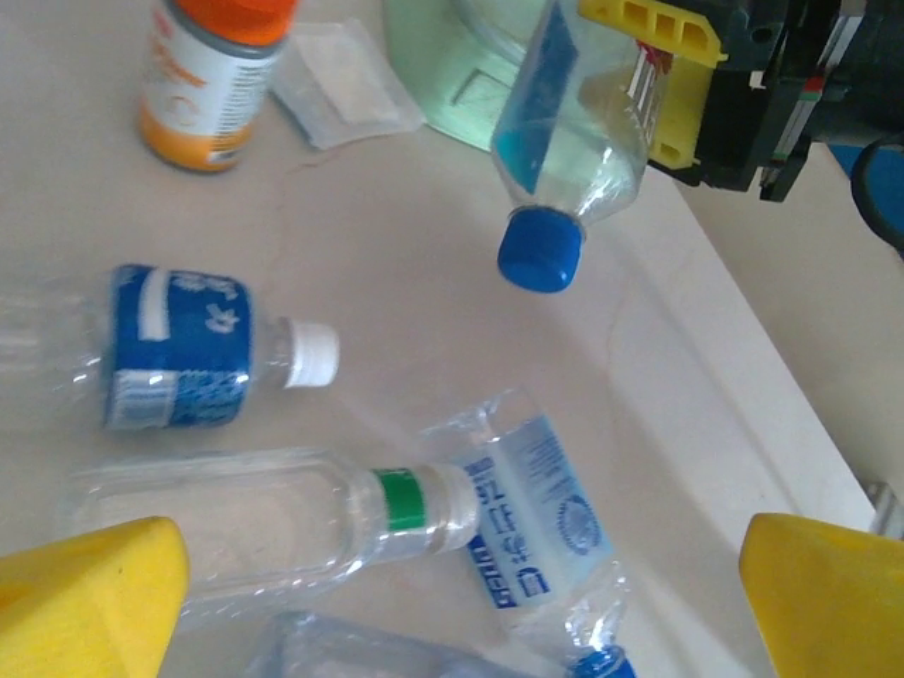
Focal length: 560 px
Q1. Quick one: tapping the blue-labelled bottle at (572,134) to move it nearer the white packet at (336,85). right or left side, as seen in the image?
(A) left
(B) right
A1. (B)

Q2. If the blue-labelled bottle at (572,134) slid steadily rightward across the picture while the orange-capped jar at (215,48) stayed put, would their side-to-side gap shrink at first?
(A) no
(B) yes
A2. (A)

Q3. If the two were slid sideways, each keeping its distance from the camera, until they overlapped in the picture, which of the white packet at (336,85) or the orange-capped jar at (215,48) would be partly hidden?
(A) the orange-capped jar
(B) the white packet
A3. (B)

